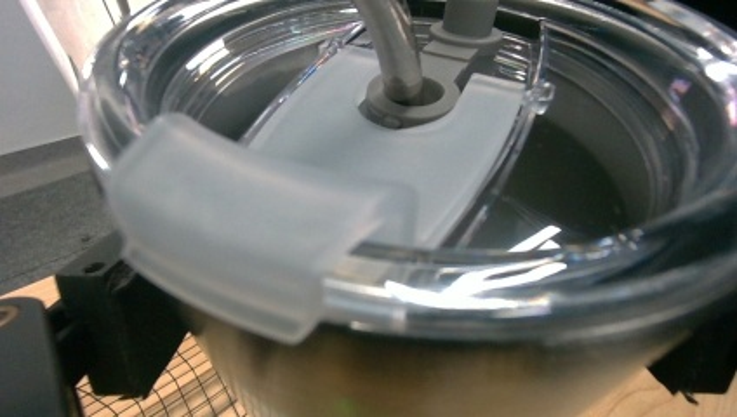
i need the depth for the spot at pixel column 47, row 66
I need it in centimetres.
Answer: 125.6
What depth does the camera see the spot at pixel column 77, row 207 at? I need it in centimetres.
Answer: 122.4
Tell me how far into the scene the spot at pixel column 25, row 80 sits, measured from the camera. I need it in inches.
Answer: 48.7
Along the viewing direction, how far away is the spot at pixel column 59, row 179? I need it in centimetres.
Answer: 132.1
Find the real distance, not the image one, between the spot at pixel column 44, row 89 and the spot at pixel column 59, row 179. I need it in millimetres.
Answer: 309
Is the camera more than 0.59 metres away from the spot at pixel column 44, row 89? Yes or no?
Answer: Yes.
